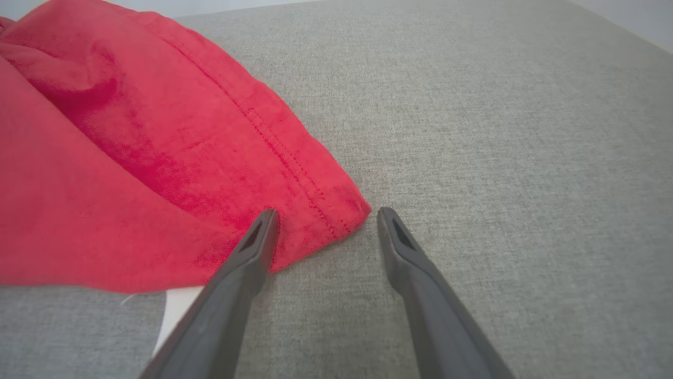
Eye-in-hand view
Q1. Would you say the surface at (171, 247) is behind the surface at (233, 83), depth-wise, from the camera's view? Return a boolean.
A1. false

Q2. If I'm looking through this camera, how far away is the surface at (110, 45) (centimetres)? Just the number.
A2. 15.3

Q3. I'd like the distance from the camera to the surface at (379, 182). (in centimetres) Just the number.
A3. 11.7

Q4. Please report the distance between the lens and the surface at (293, 201). (in centimetres) Just the number.
A4. 11.1

Q5. Where along the depth axis is the surface at (212, 229), counting from the camera (centimetres)? Just the number.
A5. 10.5

Q6. Please estimate how far the surface at (110, 45) lies from the surface at (171, 247). (in centimetres) Just the number.
A6. 15.1

